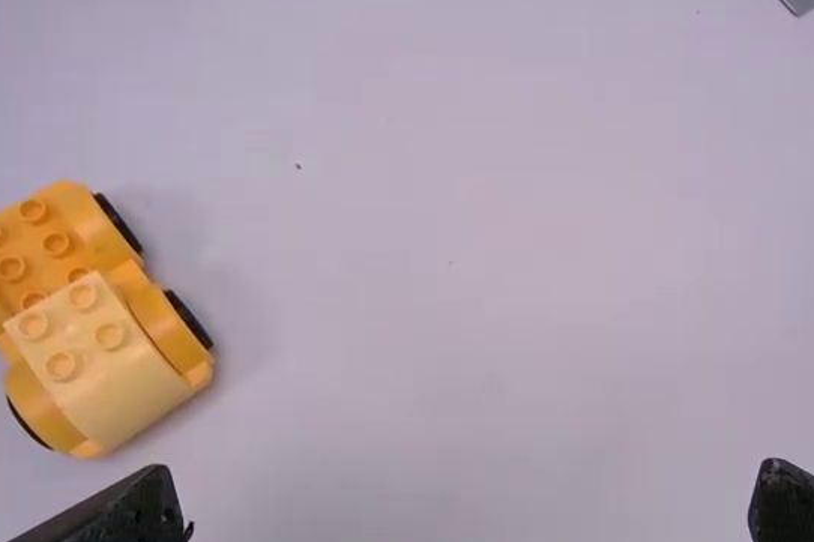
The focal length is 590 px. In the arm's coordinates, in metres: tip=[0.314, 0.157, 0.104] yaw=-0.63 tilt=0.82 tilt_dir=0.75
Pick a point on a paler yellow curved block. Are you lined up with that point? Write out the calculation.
Paler yellow curved block: pixel (108, 365)
Spot straight below the gripper: (393, 496)
Gap right in the picture ≈ -0.095 m
Gap up in the picture ≈ 0.038 m
Picture right, in the arm's axes = (cos(yaw), sin(yaw)) = (cos(-0.63), sin(-0.63)) = (0.808, -0.589)
Picture up, in the arm's axes = (-sin(yaw), cos(yaw)) = (0.589, 0.808)
Move = gap right × picture right + gap up × picture up = -0.095 × (0.808, -0.589) + 0.038 × (0.589, 0.808) = (-0.054, 0.087) m
Goal = tip + move = (0.314, 0.157) + (-0.054, 0.087) = (0.260, 0.244) m
Length of the move = √((-0.054)² + 0.087²) = 0.102 m
Lined up (within 0.02 m)? 0.102 ≥ 0.02, so no
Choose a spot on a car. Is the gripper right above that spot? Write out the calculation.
Car: pixel (71, 281)
Spot straight below the gripper: (393, 496)
Gap right in the picture ≈ -0.118 m
Gap up in the picture ≈ 0.071 m
Picture right, in the arm's axes = (cos(yaw), sin(yaw)) = (cos(-0.63), sin(-0.63)) = (0.808, -0.589)
Picture up, in the arm's axes = (-sin(yaw), cos(yaw)) = (0.589, 0.808)
Move = gap right × picture right + gap up × picture up = -0.118 × (0.808, -0.589) + 0.071 × (0.589, 0.808) = (-0.054, 0.127) m
Goal = tip + move = (0.314, 0.157) + (-0.054, 0.127) = (0.260, 0.284) m
Length of the move = √((-0.054)² + 0.127²) = 0.138 m
Lined up (within 0.02 m)? 0.138 ≥ 0.02, so no
